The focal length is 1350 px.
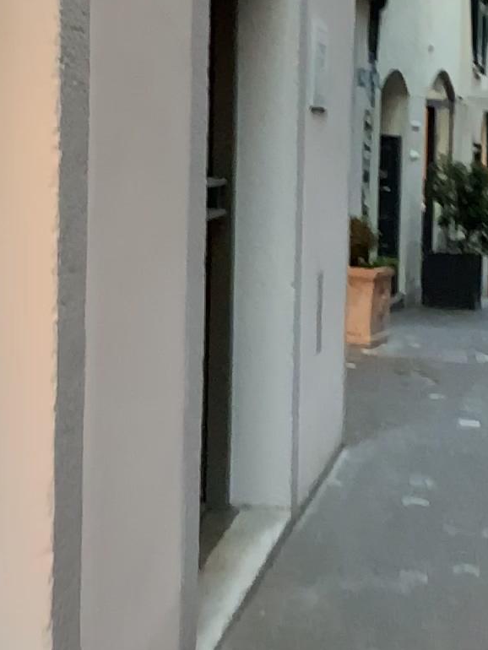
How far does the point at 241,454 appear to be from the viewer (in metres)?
4.59

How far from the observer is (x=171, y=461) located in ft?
8.53

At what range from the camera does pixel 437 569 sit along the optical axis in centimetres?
414

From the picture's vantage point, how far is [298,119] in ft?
15.2

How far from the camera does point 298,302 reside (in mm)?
4792

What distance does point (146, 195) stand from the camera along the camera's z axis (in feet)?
8.10

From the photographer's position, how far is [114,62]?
2361mm

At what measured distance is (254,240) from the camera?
179 inches

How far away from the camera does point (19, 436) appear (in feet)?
7.34
